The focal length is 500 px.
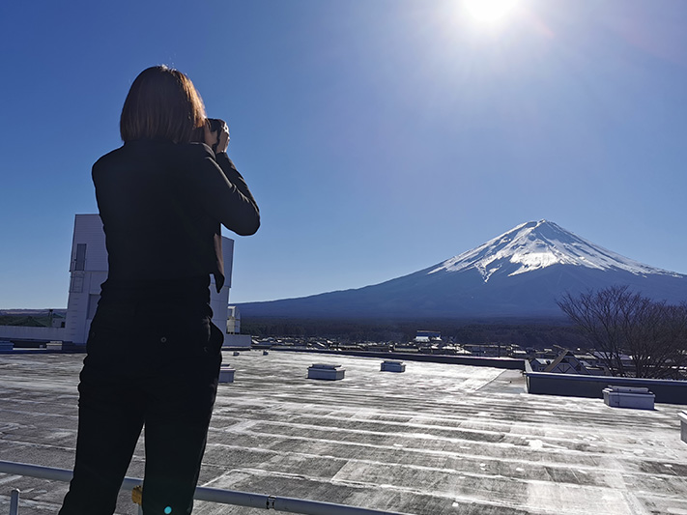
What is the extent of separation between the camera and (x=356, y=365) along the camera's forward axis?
89.2ft

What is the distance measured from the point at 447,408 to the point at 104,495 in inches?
432

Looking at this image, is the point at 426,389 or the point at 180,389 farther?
the point at 426,389

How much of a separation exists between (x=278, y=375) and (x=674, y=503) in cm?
1547

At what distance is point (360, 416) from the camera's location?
9.63 m

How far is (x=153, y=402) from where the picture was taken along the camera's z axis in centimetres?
133

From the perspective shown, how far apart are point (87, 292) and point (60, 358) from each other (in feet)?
36.3

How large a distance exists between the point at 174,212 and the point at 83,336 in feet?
121

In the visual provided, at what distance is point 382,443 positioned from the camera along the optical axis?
730 centimetres

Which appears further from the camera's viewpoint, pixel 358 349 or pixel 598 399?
pixel 358 349

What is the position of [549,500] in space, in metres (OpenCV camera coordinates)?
(2.06, 2.43, 5.04)

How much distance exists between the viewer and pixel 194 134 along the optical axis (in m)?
1.62

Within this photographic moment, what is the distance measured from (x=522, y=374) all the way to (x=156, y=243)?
2793 cm

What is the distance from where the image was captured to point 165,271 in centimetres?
139

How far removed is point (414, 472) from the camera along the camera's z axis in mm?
5891

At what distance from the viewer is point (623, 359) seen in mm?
29776

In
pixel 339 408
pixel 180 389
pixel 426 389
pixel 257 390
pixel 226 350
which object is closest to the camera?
pixel 180 389

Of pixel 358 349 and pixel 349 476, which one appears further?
pixel 358 349

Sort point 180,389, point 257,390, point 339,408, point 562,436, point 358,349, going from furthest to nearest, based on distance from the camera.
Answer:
point 358,349
point 257,390
point 339,408
point 562,436
point 180,389

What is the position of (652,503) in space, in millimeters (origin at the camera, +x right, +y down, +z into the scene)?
(3087, 2463, 5056)

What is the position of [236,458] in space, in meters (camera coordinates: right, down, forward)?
(-1.35, 2.53, 6.24)

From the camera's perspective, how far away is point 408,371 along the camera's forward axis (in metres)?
24.8

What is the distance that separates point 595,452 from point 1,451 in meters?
8.07
